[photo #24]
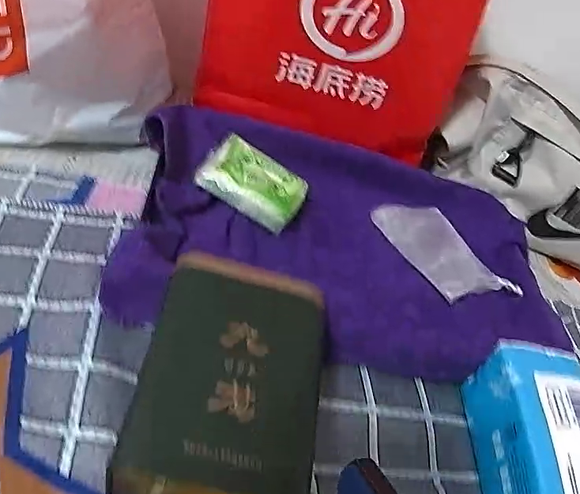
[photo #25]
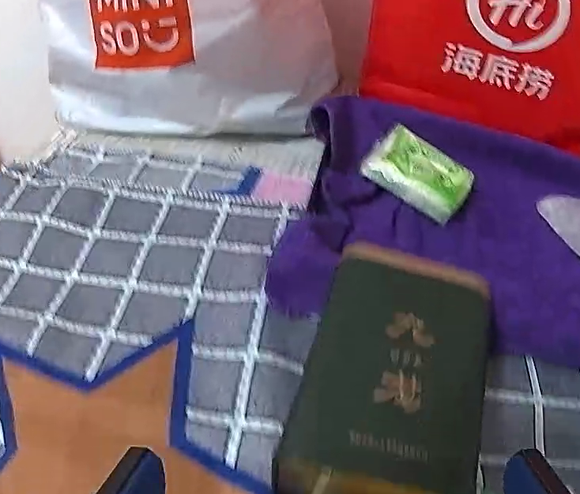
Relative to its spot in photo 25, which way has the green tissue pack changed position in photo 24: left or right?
Left
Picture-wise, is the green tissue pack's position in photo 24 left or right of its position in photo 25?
Left
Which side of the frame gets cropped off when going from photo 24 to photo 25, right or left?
Right
